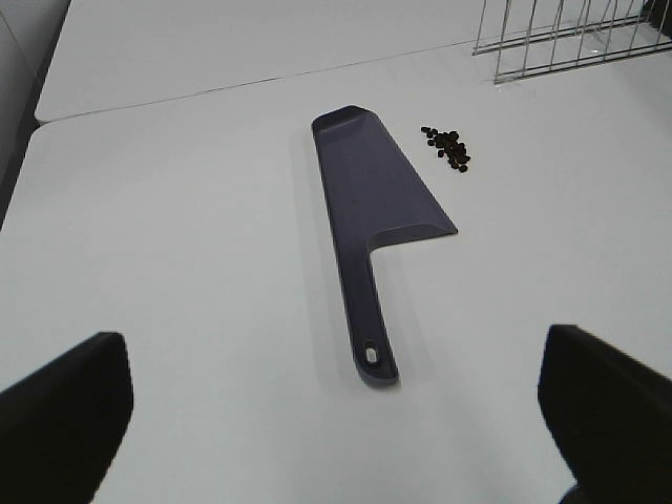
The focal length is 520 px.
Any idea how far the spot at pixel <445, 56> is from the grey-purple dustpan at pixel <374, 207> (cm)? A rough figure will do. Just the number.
30
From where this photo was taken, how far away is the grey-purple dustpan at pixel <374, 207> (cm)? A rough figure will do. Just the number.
52
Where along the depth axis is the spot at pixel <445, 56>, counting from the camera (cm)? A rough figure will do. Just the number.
71
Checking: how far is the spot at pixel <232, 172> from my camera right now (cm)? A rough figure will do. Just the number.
58
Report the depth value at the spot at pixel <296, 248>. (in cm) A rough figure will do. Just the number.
50
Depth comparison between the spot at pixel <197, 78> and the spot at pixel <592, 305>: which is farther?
spot at pixel <197, 78>
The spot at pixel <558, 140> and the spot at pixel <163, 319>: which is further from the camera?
spot at pixel <558, 140>
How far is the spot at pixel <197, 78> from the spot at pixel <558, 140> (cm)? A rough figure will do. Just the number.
47
